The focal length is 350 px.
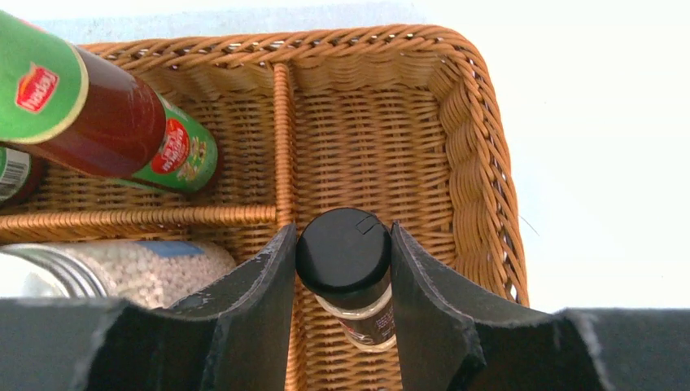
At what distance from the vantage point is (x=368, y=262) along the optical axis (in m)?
0.12

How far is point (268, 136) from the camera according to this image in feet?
0.84

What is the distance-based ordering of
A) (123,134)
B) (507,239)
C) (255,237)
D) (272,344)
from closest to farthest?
(272,344) < (123,134) < (507,239) < (255,237)

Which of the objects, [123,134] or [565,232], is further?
[565,232]

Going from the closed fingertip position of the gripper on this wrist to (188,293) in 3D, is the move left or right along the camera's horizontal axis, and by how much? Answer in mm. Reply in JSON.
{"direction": "left", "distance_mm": 72}

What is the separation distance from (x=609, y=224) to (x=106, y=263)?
1.012ft

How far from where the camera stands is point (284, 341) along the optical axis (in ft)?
0.33

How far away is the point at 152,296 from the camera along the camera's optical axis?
0.13 m

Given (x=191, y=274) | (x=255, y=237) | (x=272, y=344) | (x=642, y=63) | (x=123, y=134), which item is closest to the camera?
(x=272, y=344)

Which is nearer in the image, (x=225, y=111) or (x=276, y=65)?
(x=276, y=65)

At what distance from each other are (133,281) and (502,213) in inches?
7.17

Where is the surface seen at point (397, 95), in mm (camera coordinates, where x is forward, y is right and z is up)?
(256, 36, 73)

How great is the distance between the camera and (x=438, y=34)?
0.21 m

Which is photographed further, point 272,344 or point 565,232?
point 565,232

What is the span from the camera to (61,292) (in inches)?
3.78

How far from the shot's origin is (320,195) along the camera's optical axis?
0.25 meters

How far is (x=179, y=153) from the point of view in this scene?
187 millimetres

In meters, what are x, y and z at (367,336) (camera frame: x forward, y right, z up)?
(0.172, 0.010, -0.069)

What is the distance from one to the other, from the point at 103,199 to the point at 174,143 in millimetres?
114

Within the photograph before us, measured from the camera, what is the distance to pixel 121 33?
0.898ft

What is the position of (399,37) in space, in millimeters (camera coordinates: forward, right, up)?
(208, 30, 94)

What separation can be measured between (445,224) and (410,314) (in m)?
0.16

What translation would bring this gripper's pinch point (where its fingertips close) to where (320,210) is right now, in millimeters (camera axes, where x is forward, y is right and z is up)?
(97, -17, 6)

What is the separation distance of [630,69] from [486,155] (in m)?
0.17

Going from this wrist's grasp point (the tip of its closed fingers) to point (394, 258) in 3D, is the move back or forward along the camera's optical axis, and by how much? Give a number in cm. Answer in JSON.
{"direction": "back", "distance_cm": 2.5}

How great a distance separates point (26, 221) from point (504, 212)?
0.27m

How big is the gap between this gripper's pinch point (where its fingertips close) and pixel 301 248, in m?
0.02
